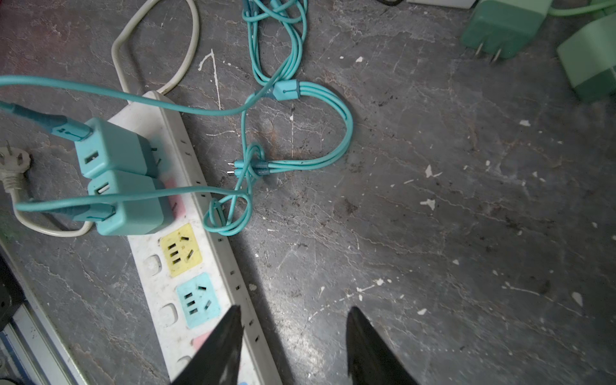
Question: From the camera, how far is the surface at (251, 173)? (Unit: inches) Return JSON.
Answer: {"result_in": 7.3}

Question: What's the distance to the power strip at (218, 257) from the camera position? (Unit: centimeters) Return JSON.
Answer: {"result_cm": 18.2}

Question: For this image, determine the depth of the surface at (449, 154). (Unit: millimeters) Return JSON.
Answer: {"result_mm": 175}

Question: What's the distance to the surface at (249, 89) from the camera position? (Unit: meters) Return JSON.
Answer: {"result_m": 0.217}

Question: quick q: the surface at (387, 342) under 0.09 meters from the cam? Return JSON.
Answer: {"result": false}

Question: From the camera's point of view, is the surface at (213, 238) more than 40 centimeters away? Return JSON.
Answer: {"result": false}

